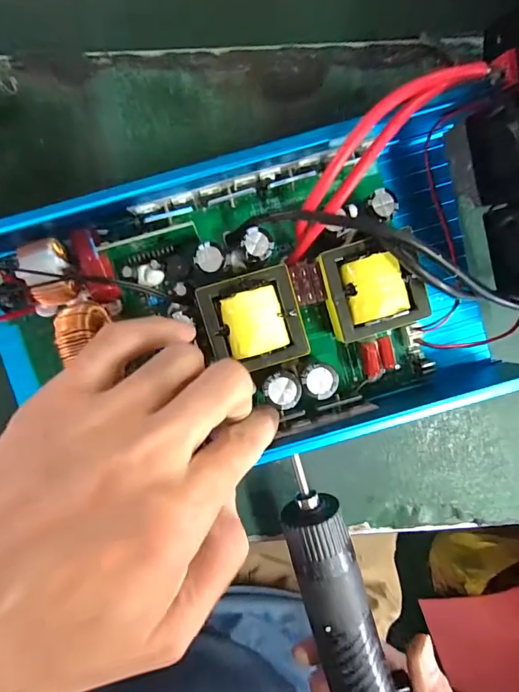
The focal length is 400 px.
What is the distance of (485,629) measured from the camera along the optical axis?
2.862 feet

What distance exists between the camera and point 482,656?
0.864 m

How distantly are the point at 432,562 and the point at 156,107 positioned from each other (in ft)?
3.793

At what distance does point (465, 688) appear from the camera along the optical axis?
2.806 ft

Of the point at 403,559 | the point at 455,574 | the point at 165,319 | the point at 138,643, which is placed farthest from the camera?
the point at 403,559

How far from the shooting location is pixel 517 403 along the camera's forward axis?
243mm

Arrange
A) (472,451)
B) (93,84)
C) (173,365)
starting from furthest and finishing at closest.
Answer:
1. (472,451)
2. (93,84)
3. (173,365)

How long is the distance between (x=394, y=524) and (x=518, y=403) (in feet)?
0.345

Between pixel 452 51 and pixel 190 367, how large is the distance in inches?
8.81

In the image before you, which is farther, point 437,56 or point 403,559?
point 403,559

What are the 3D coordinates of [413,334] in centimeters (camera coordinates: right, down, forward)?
(8.0, -0.5, 21.0)

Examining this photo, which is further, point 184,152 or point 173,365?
point 184,152

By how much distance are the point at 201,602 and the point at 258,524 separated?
0.365ft

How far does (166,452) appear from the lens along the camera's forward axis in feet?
0.411

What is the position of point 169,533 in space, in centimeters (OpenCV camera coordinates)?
(-2.7, 5.6, 11.6)

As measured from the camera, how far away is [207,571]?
137 millimetres

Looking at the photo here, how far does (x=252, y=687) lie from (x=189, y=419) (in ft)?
0.981

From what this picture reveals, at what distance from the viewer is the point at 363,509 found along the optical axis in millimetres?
243

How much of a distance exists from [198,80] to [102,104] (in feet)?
0.175

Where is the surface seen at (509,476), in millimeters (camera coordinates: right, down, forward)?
(153, 80, 245)

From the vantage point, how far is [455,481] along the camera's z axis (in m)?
0.247

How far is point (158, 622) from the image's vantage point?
119mm

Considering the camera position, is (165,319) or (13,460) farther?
(165,319)
